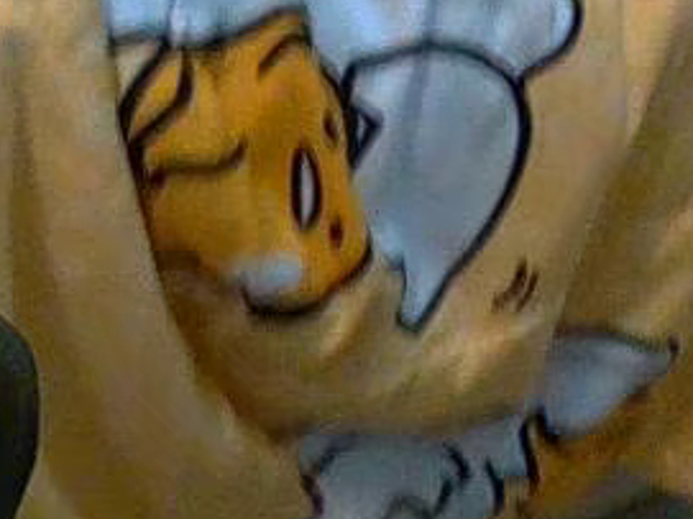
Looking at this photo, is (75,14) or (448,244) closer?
(75,14)

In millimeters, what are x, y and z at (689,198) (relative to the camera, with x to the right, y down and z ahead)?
(165, -30, 502)

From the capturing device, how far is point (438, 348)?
0.445m

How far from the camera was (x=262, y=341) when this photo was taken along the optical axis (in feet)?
1.294

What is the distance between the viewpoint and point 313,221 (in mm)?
383

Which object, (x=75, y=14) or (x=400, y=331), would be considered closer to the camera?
(x=75, y=14)

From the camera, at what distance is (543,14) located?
0.406 metres

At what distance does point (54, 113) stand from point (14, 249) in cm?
4.6

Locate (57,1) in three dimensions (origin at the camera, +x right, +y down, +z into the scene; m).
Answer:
(-0.085, -0.076, 0.299)

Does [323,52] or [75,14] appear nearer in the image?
[75,14]

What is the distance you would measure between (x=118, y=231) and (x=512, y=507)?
340 mm

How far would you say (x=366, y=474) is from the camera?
50.1 centimetres

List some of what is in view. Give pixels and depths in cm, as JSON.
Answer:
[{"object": "draped blanket", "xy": [251, 170], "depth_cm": 36.4}]

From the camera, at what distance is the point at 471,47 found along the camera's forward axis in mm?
397

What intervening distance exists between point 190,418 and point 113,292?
0.255 ft

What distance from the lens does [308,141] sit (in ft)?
1.232

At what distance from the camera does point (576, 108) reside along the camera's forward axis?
0.422 metres

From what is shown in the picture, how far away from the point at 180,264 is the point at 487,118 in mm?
136
